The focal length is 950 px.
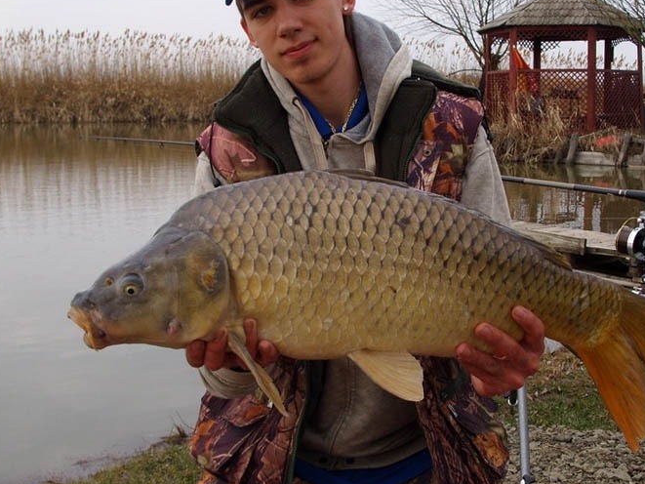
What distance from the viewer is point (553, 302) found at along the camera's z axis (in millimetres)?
1539

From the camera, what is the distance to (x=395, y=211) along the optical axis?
57.4 inches

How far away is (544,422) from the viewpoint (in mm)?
3504

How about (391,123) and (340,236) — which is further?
(391,123)

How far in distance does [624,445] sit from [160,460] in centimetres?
165

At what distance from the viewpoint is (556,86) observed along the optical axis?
17.7 metres

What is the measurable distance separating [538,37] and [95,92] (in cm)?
882

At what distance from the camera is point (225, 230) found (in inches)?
56.4

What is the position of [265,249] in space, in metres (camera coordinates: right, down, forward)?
(-0.08, 0.01, 1.42)

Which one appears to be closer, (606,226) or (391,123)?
(391,123)

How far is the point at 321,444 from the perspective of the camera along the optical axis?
1.76m

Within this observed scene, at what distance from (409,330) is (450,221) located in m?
0.18

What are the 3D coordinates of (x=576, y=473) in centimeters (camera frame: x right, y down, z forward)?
(77, 71, 289)

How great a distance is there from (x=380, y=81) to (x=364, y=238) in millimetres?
480

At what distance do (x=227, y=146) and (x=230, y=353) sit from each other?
47 cm

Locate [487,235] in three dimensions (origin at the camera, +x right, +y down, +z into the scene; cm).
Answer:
(26, -1, 151)

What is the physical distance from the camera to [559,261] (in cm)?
157

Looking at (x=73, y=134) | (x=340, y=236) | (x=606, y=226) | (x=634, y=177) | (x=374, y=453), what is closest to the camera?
(x=340, y=236)

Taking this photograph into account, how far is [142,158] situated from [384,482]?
44.2 ft

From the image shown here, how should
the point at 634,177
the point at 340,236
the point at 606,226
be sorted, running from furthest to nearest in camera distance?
the point at 634,177 → the point at 606,226 → the point at 340,236

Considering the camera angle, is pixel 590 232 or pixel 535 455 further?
pixel 590 232

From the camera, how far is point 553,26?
17473 mm

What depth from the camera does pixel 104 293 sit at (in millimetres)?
1419
